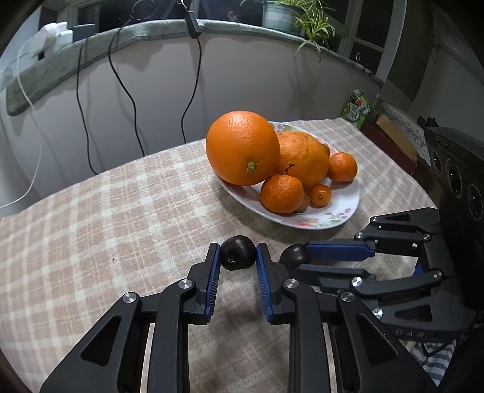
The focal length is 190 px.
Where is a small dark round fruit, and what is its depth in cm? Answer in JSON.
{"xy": [237, 250], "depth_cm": 11.0}
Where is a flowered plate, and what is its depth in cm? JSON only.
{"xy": [345, 195], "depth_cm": 19.0}
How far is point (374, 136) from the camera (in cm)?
65.2
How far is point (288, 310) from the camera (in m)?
0.07
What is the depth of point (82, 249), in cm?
13.2
